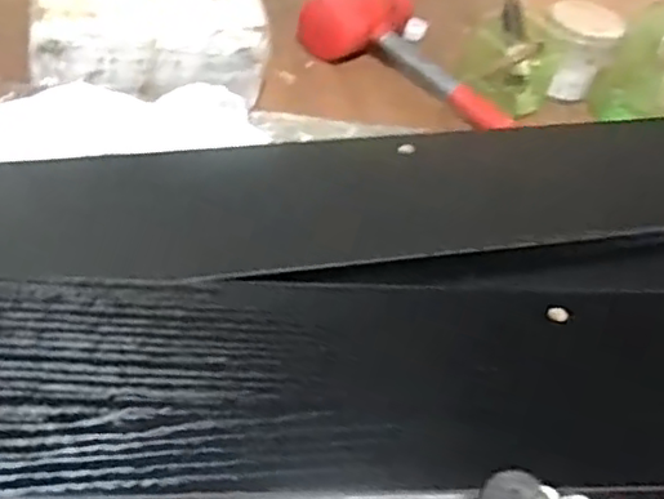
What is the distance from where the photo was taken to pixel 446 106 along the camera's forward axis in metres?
0.856

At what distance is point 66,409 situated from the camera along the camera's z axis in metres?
0.286

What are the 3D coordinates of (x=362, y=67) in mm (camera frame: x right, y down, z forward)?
(31, -207, 891)

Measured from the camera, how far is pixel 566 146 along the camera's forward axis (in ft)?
2.058

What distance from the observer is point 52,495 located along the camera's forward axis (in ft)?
0.877

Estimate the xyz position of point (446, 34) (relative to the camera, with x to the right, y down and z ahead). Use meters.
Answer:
(0.142, -0.277, 1.024)

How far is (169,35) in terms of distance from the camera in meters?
0.713

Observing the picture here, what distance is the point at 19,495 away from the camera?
26.4 centimetres

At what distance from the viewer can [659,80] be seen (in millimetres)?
849

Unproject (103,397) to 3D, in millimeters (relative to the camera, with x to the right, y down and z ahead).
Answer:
(-90, 58, 293)

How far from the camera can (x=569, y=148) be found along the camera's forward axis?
62.9 centimetres

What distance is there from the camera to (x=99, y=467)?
277 millimetres
